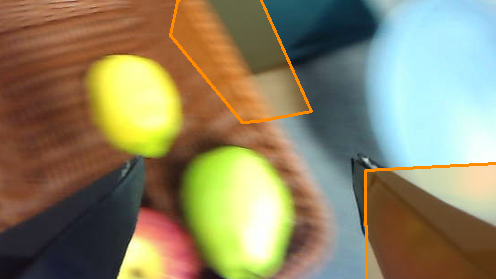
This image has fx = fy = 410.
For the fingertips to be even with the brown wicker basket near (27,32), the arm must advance 21 cm.
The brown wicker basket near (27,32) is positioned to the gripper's left.
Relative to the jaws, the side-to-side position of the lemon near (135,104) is 8 cm to the left.
